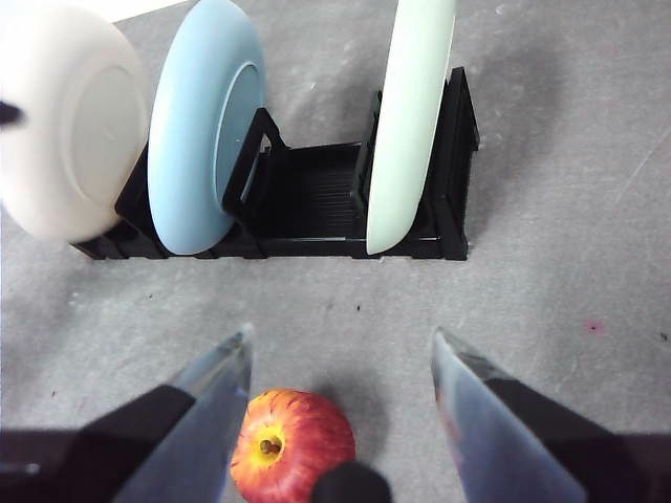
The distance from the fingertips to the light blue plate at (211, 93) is 22.3 centimeters.
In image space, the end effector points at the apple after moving down.
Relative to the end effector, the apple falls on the left.
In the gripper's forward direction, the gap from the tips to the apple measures 9.2 centimeters.
